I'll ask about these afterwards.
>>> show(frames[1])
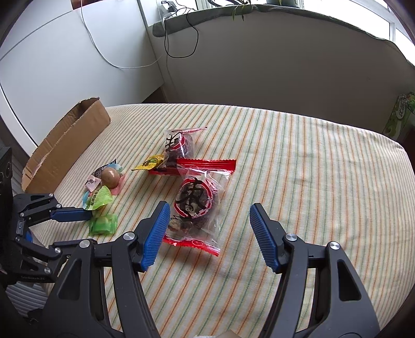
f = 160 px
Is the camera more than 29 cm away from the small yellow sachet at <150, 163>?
Nope
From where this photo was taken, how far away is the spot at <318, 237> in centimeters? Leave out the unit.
10.5
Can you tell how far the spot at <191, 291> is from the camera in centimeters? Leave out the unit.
9.8
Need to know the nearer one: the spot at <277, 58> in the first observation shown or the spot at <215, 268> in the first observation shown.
spot at <215, 268> in the first observation shown
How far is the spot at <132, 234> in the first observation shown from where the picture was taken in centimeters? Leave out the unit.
7.4
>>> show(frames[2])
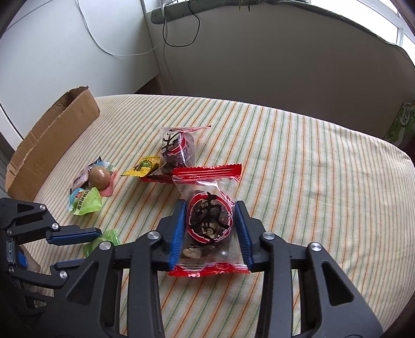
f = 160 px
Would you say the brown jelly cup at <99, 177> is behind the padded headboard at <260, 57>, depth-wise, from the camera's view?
Nope
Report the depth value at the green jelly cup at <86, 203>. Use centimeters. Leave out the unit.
12.9
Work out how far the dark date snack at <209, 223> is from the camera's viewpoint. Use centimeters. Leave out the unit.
10.3
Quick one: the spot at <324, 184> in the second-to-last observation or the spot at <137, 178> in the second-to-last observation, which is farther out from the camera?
spot at <137, 178> in the second-to-last observation
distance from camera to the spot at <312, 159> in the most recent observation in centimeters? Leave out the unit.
14.3
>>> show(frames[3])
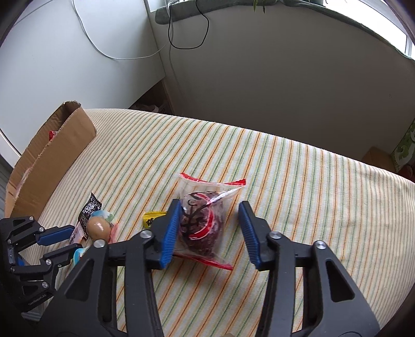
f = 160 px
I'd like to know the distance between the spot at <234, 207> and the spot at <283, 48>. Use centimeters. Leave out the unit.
47.2
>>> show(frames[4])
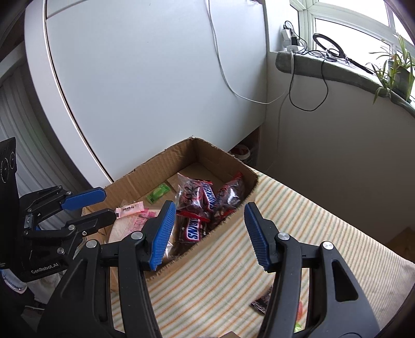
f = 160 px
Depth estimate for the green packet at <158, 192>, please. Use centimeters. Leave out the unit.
28.8
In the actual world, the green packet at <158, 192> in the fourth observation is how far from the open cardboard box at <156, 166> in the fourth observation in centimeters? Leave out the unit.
4.9
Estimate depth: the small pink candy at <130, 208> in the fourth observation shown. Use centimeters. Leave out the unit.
22.9
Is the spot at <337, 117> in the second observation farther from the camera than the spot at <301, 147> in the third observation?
Yep
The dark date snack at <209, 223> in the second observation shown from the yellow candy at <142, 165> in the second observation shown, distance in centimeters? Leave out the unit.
8.7
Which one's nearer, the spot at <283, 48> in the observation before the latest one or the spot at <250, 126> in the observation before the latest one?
spot at <283, 48> in the observation before the latest one
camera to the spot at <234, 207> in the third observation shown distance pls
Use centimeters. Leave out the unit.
13.0
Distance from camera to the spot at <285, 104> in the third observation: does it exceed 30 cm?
Yep
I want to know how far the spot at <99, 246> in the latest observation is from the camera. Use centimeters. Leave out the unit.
6.3
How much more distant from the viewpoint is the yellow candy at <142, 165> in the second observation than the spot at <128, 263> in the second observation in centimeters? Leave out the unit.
8.2
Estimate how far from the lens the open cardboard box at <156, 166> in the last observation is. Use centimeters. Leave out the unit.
28.8
